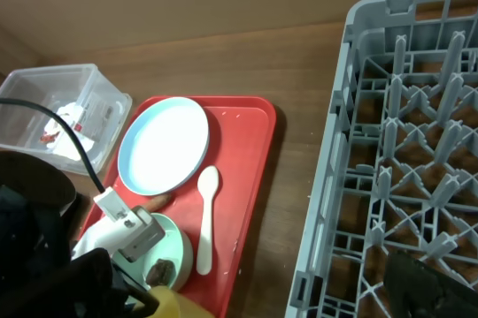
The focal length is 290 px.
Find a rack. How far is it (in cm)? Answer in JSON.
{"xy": [328, 162], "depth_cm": 28.8}
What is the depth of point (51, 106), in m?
0.698
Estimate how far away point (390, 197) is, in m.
0.324
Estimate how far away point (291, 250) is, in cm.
35.9
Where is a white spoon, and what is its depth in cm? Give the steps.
Location: (206, 220)
Edge pixels: (207, 274), (208, 166)
Size in the image = √((208 - 207)² + (274 - 166)²) = 108 px
Real size ≈ 15.6 cm
Depth = focal length · real size / size in the image = 290 · 15.6 / 108 = 41.9 cm
